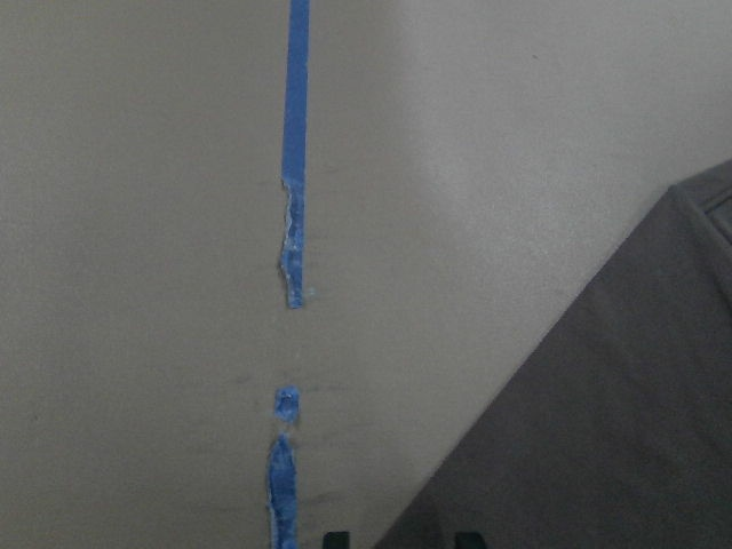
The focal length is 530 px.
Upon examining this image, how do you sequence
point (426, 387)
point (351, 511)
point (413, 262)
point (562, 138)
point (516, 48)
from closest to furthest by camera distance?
point (351, 511) → point (426, 387) → point (413, 262) → point (562, 138) → point (516, 48)

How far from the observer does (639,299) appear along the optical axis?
21.3cm

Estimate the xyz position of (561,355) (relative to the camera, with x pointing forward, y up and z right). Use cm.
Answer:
(19.9, -2.9, 7.3)

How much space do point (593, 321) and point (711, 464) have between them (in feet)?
0.204

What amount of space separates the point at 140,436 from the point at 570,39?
0.910ft

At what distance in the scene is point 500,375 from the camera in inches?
7.63

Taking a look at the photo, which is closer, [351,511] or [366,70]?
[351,511]

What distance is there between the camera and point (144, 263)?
20.3 centimetres

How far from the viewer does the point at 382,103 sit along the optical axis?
0.250m

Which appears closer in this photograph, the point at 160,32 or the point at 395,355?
the point at 395,355

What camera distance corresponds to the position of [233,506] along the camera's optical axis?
0.167m

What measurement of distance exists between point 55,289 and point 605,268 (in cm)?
21.4

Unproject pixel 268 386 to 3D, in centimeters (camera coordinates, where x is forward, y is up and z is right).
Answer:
(18.5, -3.8, -3.4)

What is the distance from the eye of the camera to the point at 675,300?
214mm

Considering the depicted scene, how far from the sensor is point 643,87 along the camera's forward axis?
270 mm

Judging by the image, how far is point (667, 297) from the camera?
0.702 ft

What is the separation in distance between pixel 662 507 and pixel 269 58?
0.248m

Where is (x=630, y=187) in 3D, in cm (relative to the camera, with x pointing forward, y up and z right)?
(24.0, 4.1, 11.9)

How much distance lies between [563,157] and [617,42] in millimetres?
93

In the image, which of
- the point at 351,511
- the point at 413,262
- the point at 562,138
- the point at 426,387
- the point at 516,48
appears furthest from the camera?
the point at 516,48

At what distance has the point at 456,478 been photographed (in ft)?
0.579

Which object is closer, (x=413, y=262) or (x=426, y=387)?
(x=426, y=387)

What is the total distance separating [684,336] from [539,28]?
0.178 meters
